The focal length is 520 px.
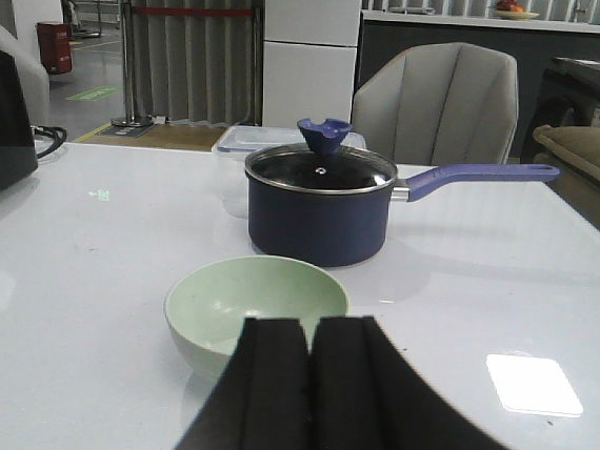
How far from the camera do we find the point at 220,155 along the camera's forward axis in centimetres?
69.2

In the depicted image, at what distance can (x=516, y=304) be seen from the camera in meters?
0.513

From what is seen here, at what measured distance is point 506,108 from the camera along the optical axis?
143.8 centimetres

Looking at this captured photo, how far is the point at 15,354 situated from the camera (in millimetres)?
402

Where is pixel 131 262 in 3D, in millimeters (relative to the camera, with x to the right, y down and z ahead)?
(-177, 39, 545)

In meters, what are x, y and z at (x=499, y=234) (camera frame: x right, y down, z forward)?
(0.257, 0.013, 0.670)

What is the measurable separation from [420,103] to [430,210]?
99.1cm

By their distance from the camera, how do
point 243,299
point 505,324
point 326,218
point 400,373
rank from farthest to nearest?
point 326,218
point 505,324
point 243,299
point 400,373

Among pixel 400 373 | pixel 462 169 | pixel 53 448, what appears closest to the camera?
pixel 400 373

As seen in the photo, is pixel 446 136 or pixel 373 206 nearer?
pixel 373 206

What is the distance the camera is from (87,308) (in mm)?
464

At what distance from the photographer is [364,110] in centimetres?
161.4

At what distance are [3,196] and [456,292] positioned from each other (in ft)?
1.900

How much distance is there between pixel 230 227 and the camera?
2.099 ft

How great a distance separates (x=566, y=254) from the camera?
24.65 inches

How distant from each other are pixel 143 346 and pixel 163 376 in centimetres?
4.2

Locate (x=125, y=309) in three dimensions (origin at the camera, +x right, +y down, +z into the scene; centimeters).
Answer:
(-15.6, 7.6, 46.7)

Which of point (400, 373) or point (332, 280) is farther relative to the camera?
point (332, 280)

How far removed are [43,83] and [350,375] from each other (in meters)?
1.848

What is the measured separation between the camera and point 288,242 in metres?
0.544

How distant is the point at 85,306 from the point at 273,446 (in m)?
0.434

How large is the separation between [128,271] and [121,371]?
15.4cm

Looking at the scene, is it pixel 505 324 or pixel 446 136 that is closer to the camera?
pixel 505 324
